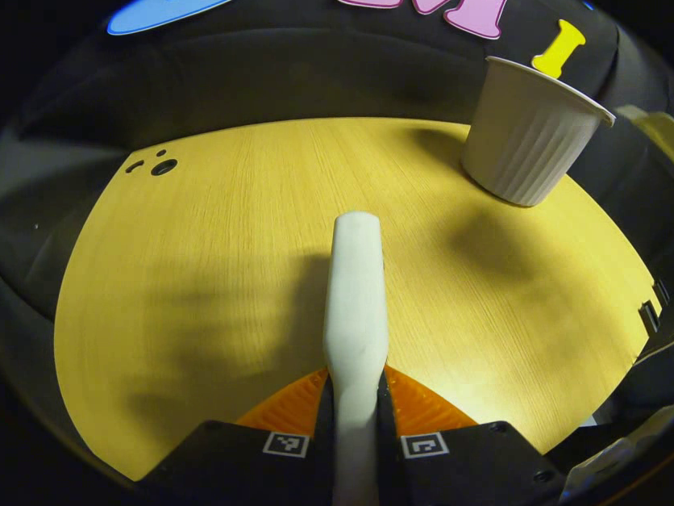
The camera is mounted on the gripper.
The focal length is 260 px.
**Pick the nearer of the spot at [347, 271] and the spot at [232, 219].**
Between the spot at [347, 271] and the spot at [232, 219], the lens is nearest to the spot at [347, 271].

**From this vantage point, how far off is the spot at [507, 364]?**
The distance between the camera and the spot at [507, 364] comes out to 0.160 m.

**What's the depth to the table seen at [224, 265]?**
In this image, the depth of the table seen at [224, 265] is roughly 0.215 m.

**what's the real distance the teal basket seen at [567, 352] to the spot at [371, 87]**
I don't see a teal basket.

